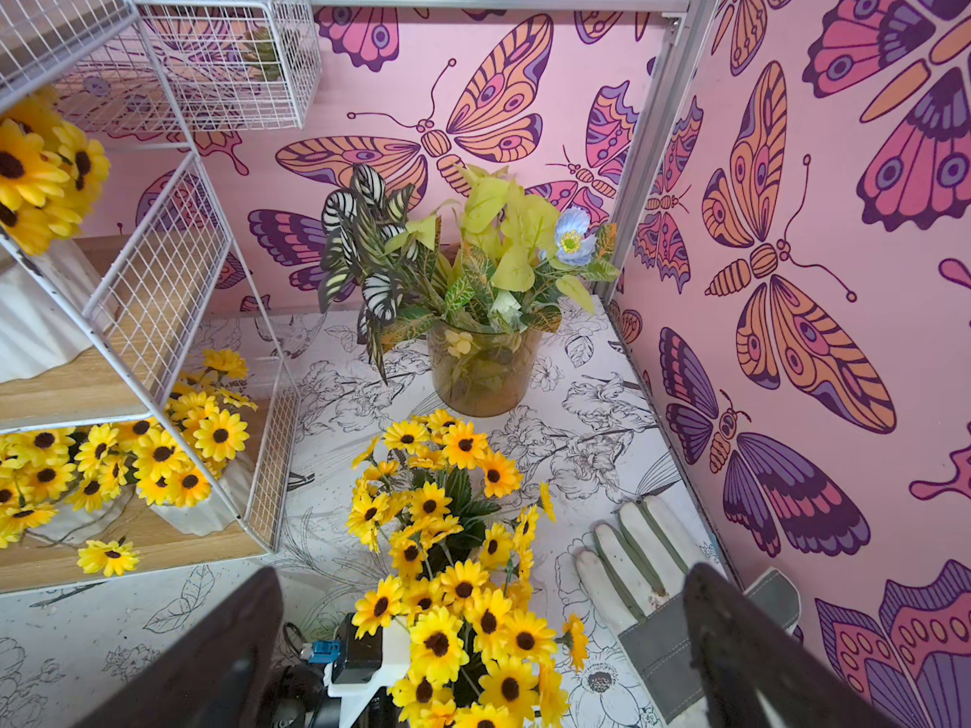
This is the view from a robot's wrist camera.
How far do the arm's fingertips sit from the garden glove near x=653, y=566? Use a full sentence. Measured from the fingertips, the garden glove near x=653, y=566 is 43cm away.
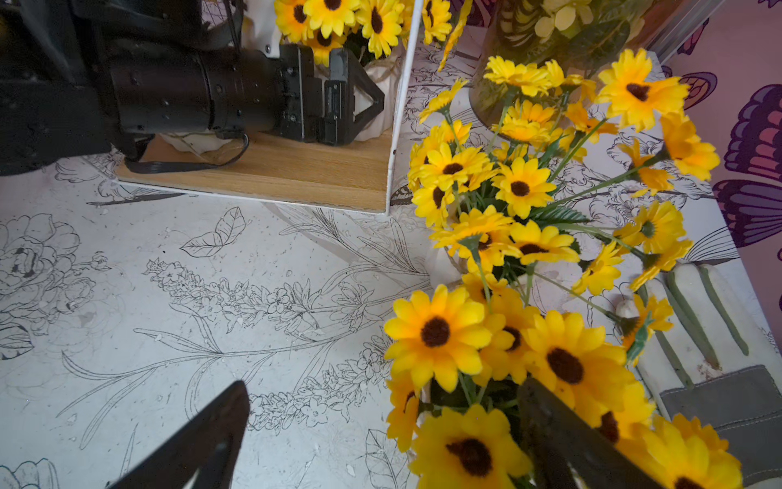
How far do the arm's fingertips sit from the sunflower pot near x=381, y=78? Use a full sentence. Measured from the fingertips, the sunflower pot near x=381, y=78 is 27cm away.
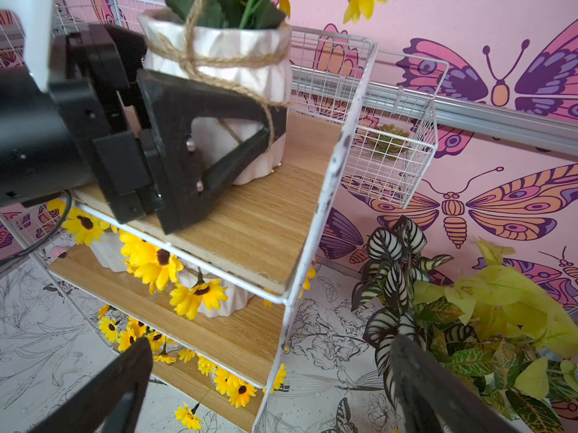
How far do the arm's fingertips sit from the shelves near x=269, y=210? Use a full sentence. Measured from the fingertips, the shelves near x=269, y=210 is 8cm away.
